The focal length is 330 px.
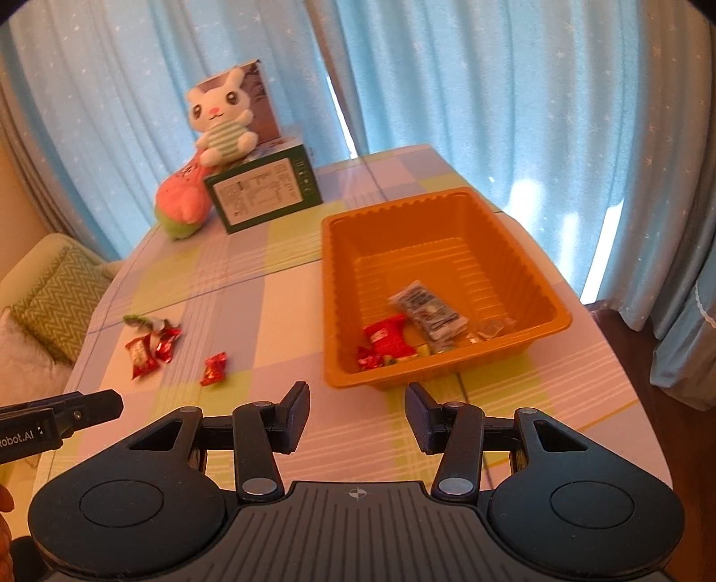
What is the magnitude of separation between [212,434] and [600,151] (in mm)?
1010

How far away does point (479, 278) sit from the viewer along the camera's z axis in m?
0.398

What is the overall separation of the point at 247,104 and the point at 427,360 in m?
0.577

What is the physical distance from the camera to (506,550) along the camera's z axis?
3.9 centimetres

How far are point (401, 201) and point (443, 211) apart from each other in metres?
0.061

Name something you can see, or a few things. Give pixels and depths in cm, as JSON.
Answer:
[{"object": "pale packet", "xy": [428, 309], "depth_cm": 35.1}, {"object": "orange tray", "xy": [334, 278], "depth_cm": 35.9}, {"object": "red wrapper", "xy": [387, 338], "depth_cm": 33.2}]

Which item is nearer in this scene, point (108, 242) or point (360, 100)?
point (360, 100)

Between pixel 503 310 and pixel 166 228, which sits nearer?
pixel 503 310

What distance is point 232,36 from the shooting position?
2.084ft

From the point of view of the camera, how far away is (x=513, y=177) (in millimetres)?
837

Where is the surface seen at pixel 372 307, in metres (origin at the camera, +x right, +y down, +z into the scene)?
(0.019, -0.003, 0.406)

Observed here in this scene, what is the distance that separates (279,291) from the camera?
0.471m

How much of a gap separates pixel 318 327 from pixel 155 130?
36.13 inches

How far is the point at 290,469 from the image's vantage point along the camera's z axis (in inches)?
11.11

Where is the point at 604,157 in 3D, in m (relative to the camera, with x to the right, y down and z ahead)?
(0.673, -0.413, 0.653)

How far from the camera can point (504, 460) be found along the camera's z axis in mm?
242

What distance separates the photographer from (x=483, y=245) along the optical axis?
0.397m

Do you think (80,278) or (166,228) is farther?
(80,278)
